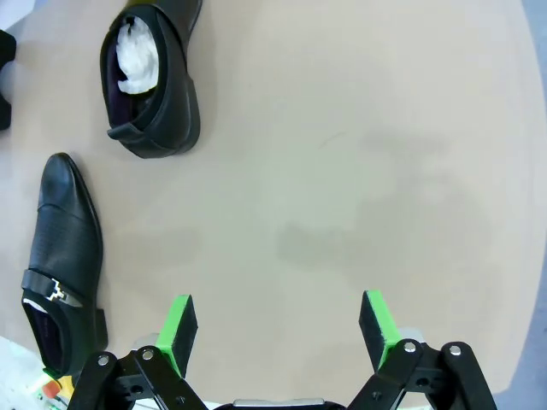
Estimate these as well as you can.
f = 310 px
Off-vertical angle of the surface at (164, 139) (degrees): 11 degrees
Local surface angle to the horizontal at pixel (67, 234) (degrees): 40 degrees
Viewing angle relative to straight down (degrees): 11 degrees
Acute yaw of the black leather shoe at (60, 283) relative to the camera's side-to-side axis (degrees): 87 degrees
